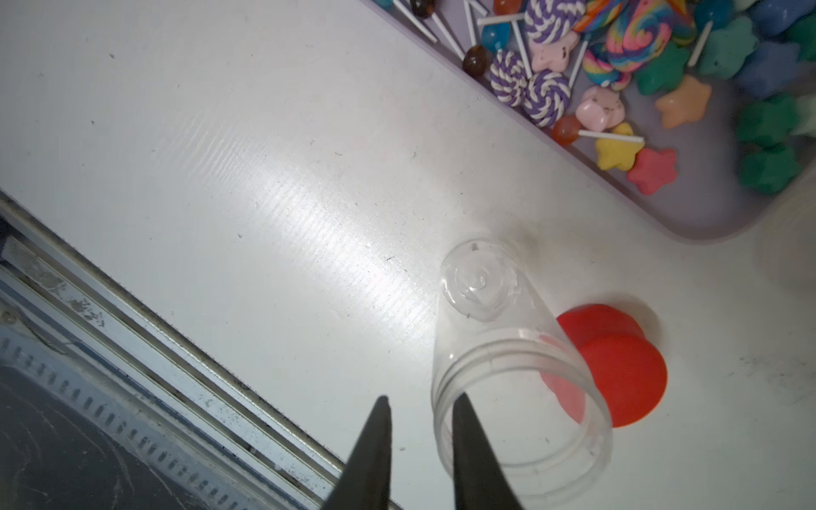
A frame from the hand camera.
<question>what's the side-to-side gap from the fingers to the tray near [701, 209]</question>
<answer>Right by 17.1 cm</answer>
